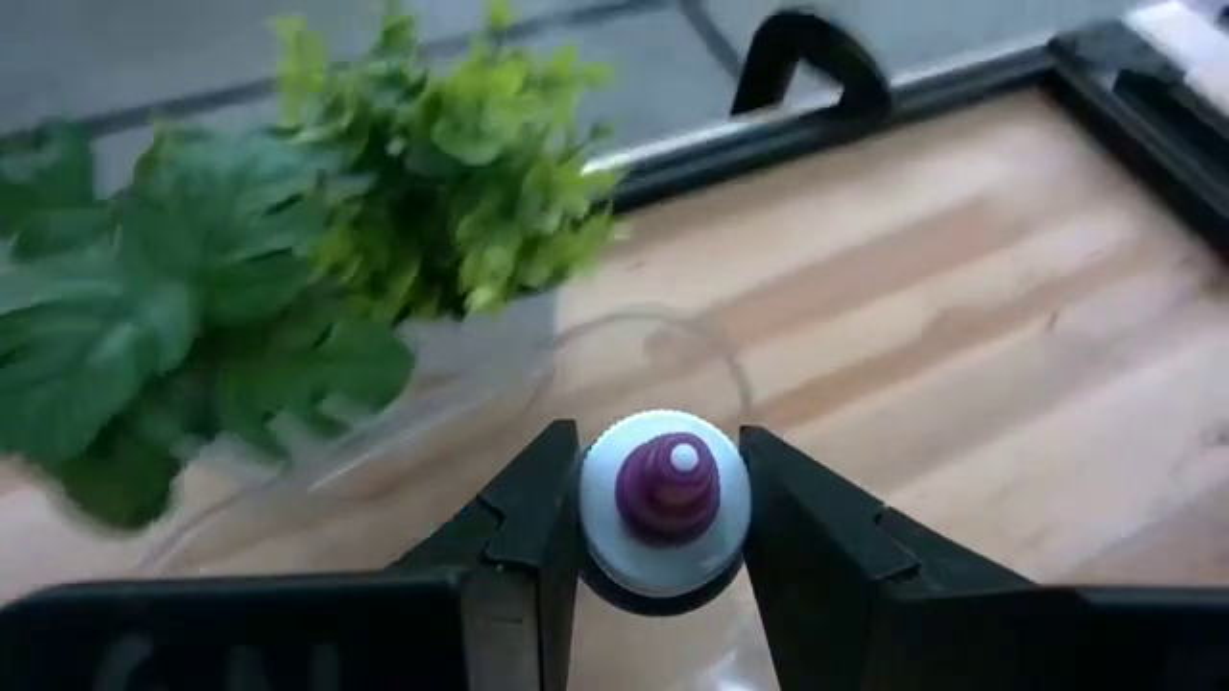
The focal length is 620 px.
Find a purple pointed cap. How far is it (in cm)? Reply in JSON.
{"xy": [667, 488], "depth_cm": 8.1}
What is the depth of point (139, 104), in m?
1.479
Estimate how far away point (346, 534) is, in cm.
25.0
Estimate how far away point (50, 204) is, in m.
0.190
